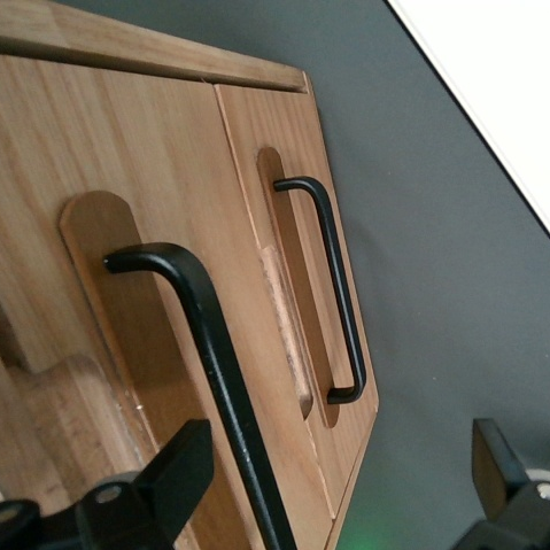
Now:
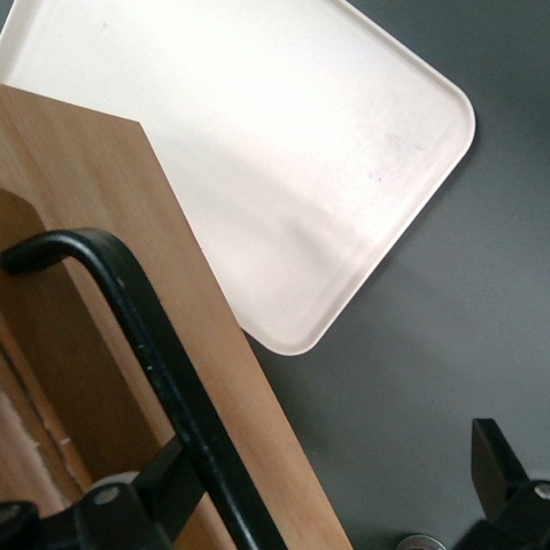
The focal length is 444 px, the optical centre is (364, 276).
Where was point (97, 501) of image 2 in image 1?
on the gripper
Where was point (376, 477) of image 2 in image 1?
out of view
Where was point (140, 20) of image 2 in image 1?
out of view
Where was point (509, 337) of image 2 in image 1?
out of view
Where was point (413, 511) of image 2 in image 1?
out of view
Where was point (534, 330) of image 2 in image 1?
out of view
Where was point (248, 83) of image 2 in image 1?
out of view
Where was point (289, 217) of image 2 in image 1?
out of view
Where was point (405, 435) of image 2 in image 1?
out of view
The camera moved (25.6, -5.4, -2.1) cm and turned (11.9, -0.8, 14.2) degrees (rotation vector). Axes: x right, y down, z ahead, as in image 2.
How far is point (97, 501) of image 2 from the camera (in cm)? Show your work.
Match in image 1: it moves with the camera, so can't triangulate
Depth by eye: about 9.4 cm
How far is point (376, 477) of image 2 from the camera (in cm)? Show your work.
Match in image 1: out of view, so can't triangulate
Depth by eye: about 42.1 cm
